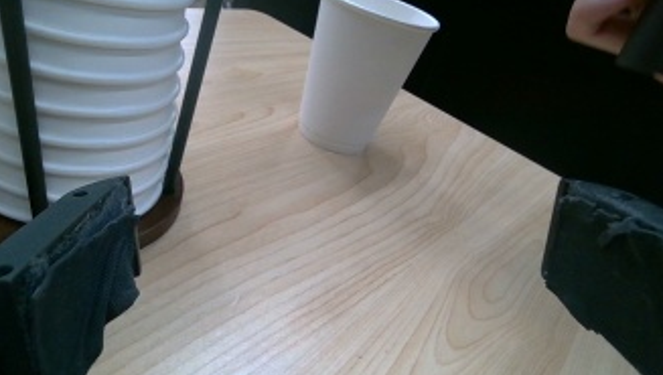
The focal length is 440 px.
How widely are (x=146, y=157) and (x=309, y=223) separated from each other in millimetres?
107

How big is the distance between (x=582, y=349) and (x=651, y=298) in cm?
20.8

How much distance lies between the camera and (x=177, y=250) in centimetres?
21.5

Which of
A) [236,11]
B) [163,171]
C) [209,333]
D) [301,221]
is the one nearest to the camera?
[209,333]

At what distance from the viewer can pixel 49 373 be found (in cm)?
6.2

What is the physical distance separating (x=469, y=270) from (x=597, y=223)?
202mm

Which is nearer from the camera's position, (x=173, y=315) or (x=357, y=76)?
(x=173, y=315)

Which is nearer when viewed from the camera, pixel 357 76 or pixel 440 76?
pixel 357 76

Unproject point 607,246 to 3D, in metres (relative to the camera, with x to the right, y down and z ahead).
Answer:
(0.049, 0.010, 0.082)

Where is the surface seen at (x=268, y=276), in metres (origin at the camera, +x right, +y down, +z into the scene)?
(-0.032, 0.045, 0.221)

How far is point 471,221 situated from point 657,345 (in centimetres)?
25.9

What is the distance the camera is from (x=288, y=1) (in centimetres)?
151.6

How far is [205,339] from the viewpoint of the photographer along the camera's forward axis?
0.18 meters

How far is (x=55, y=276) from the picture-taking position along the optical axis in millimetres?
62

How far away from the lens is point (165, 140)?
0.20 meters

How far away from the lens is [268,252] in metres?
0.23

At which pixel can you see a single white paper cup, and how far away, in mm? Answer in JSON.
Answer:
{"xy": [363, 67], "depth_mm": 304}

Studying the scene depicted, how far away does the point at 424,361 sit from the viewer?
0.684 feet
